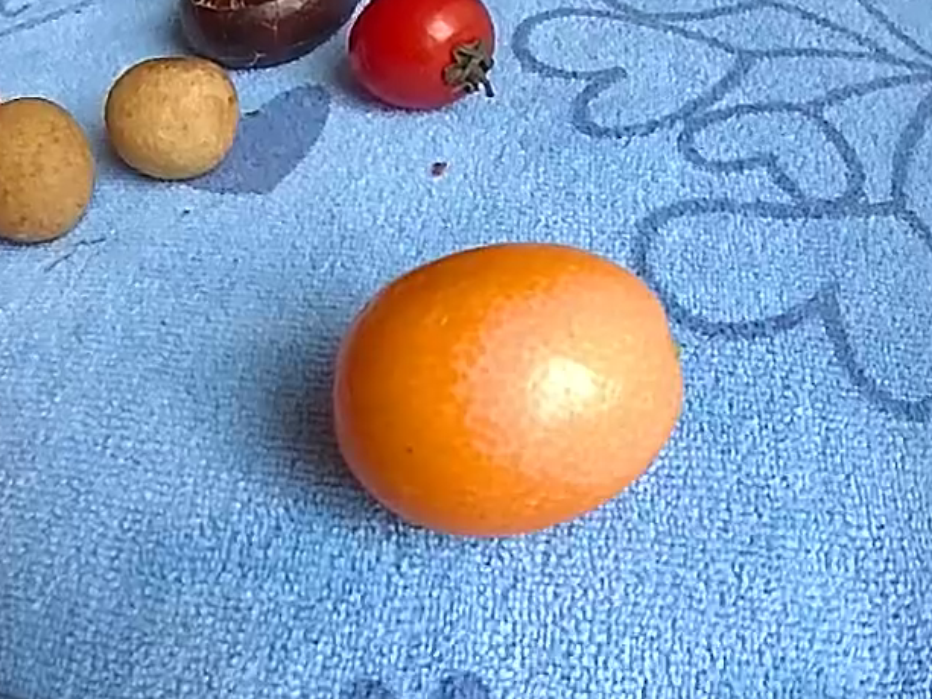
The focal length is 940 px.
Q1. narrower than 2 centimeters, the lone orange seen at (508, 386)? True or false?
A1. false

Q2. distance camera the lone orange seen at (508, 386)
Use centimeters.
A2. 10.5

